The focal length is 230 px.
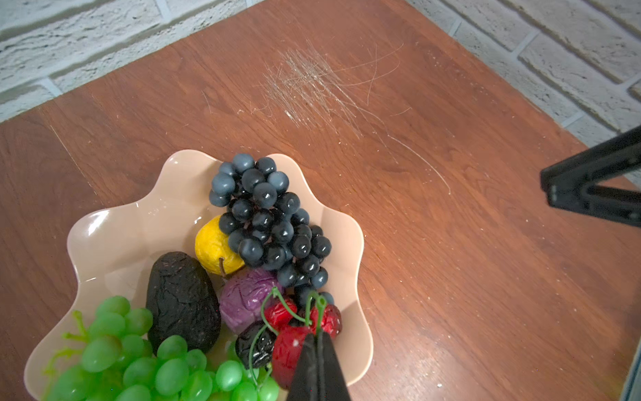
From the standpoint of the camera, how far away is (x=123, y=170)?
0.274 m

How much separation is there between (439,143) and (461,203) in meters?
0.091

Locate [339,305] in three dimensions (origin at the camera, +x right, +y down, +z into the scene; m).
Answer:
(0.017, 0.089, 0.207)

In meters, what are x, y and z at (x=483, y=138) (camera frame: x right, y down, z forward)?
(0.257, -0.091, 0.371)

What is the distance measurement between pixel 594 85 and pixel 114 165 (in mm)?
686

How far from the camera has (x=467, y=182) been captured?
336 mm

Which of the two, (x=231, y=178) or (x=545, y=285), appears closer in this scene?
(x=231, y=178)

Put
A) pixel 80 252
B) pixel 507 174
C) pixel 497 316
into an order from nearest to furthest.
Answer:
1. pixel 80 252
2. pixel 497 316
3. pixel 507 174

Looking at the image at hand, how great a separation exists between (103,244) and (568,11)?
25.18 inches

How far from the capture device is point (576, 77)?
378 mm

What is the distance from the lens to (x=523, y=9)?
386 millimetres

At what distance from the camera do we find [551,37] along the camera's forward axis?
0.377 m

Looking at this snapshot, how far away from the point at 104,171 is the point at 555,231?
1.941 ft

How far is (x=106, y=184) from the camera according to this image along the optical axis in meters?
0.266

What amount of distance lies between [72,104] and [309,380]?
1.379 ft

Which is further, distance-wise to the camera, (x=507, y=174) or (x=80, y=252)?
(x=507, y=174)

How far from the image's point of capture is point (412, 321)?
0.843 ft

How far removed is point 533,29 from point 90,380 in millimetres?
649

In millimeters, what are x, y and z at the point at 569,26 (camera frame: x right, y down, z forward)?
(370, -241, 358)

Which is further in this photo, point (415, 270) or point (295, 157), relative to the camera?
point (295, 157)

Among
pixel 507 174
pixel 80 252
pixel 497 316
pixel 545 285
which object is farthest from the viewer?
pixel 507 174

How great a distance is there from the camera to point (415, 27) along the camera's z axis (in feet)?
1.460

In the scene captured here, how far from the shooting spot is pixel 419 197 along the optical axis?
31.6cm
